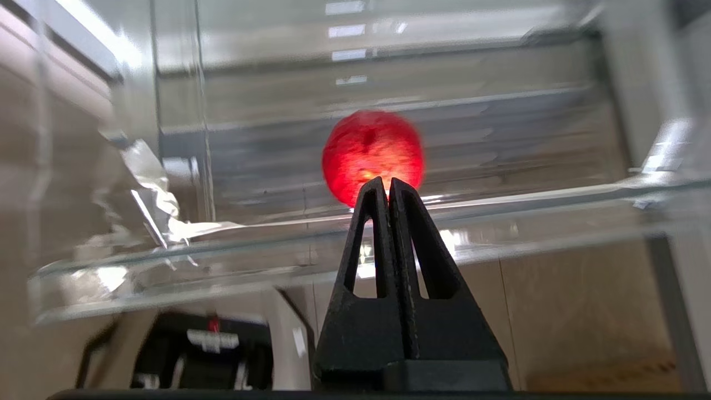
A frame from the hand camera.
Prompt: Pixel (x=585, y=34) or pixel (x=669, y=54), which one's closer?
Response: Pixel (x=669, y=54).

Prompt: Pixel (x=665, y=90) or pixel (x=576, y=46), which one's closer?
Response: Pixel (x=665, y=90).

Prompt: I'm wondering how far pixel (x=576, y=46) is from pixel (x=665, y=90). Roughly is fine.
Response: 10 cm.

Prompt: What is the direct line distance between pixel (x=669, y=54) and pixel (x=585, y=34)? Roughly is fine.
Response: 8 cm.

